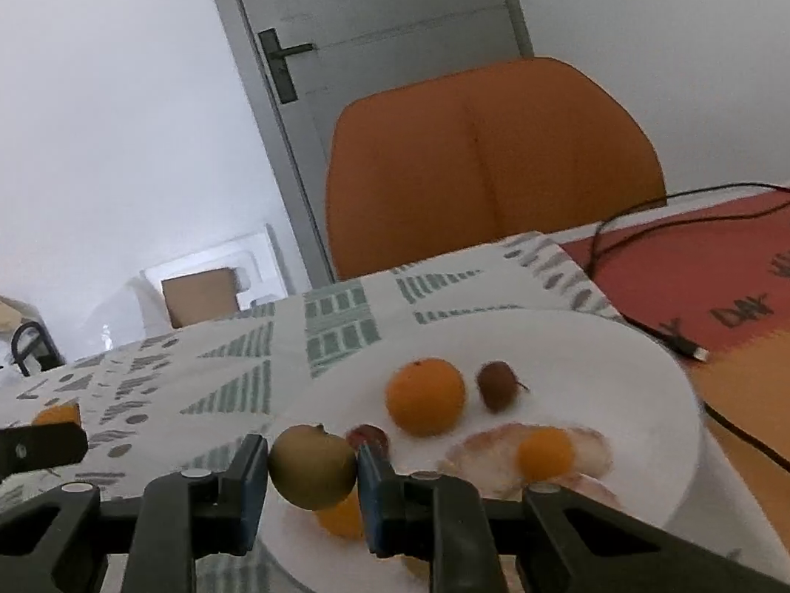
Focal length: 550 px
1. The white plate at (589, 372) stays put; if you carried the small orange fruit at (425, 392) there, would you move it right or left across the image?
right
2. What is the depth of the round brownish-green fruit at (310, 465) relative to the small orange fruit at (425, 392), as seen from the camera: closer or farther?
closer
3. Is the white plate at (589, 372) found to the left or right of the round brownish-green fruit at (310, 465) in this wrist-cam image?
right
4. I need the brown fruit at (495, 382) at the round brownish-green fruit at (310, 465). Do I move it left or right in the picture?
left
